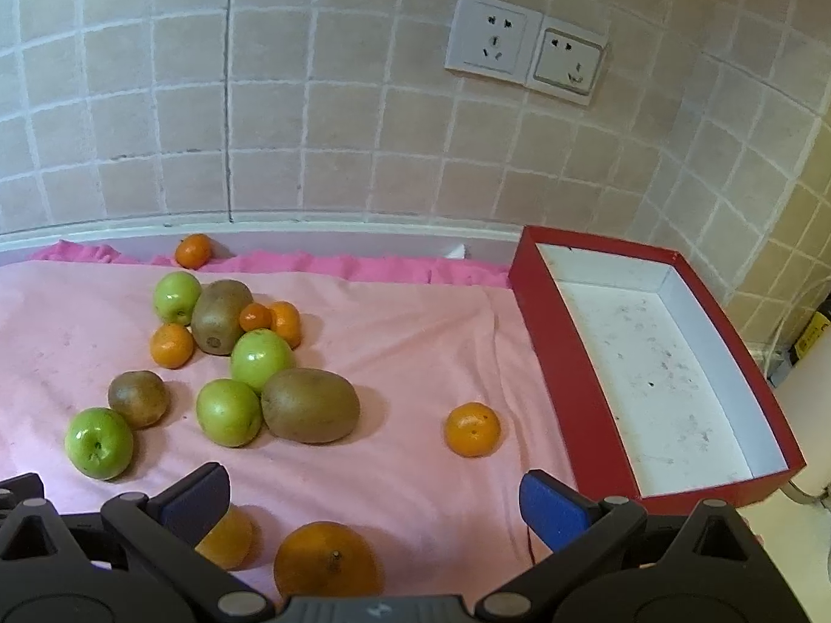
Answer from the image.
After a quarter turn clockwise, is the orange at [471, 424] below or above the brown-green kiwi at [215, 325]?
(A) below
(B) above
A
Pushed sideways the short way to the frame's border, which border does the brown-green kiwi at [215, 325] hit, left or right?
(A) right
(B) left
B
